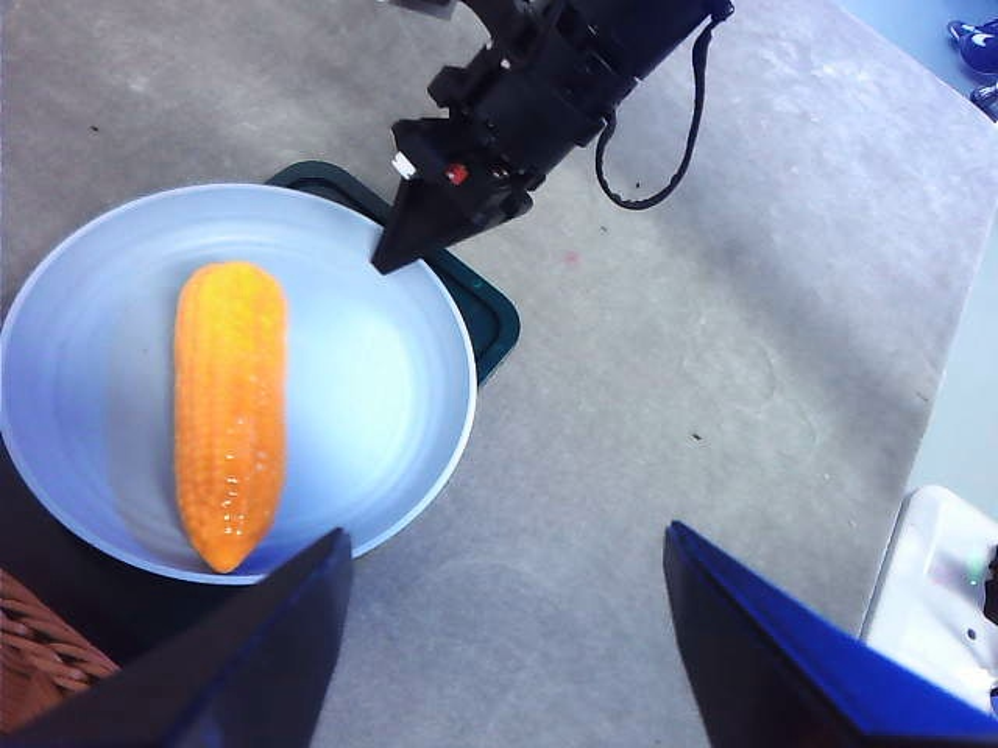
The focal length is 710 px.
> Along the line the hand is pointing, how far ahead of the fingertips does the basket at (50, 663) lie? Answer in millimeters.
78mm
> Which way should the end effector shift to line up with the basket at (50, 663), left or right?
left
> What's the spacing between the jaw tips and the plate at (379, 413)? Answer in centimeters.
24.5cm
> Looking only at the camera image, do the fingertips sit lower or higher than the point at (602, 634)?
higher
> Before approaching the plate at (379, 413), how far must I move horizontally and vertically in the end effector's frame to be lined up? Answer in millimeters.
68mm left; 73mm down
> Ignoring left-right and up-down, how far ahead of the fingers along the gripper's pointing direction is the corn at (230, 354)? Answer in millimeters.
186mm
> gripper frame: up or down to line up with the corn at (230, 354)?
down
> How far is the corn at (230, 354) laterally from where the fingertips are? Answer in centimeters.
12.3cm left
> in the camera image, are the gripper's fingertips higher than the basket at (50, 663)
yes
